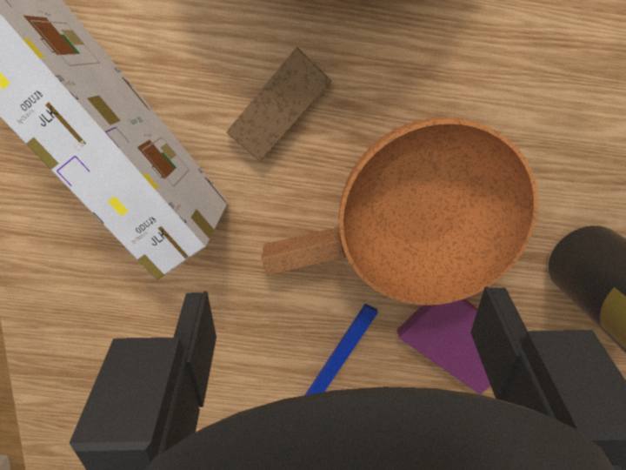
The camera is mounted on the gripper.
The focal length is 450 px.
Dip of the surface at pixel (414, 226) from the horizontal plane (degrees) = 0
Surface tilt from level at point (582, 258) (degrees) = 90
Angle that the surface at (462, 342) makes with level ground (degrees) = 0
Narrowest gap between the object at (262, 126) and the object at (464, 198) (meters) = 0.044
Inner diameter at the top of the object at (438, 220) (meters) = 0.110
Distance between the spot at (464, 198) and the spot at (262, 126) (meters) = 0.141
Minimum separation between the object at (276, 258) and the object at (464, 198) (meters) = 0.007
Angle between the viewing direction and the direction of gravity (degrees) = 23
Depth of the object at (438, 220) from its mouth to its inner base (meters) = 0.040
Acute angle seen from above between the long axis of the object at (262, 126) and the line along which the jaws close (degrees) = 47
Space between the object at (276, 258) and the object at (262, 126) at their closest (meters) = 0.060
